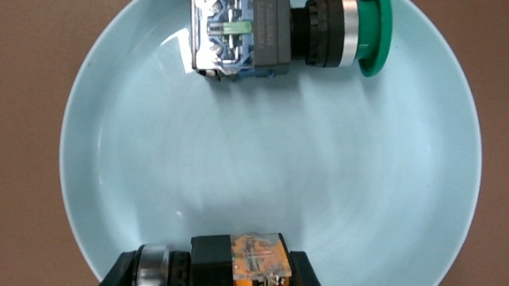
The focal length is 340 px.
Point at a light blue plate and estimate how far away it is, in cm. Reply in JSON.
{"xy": [305, 169], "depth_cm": 16.7}
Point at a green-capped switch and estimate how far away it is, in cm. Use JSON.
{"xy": [279, 26], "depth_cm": 13.5}
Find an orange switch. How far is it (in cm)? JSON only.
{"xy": [256, 260], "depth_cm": 13.2}
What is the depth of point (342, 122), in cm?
16.4
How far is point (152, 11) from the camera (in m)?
0.152
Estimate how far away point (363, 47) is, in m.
0.138
